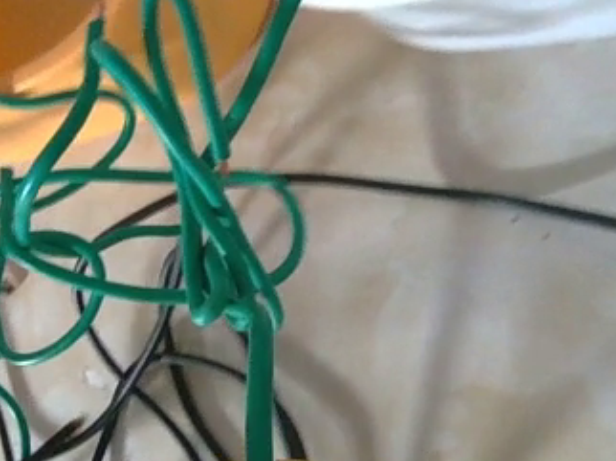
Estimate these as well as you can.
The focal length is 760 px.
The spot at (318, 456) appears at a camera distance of 8 in.
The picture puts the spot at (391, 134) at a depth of 8 in.
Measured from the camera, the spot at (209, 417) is 8 in away.
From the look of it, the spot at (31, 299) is 10 in from the camera.
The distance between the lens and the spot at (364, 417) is 8 in.
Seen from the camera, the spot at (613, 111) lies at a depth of 7 in.
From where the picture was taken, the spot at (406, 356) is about 7 in away.
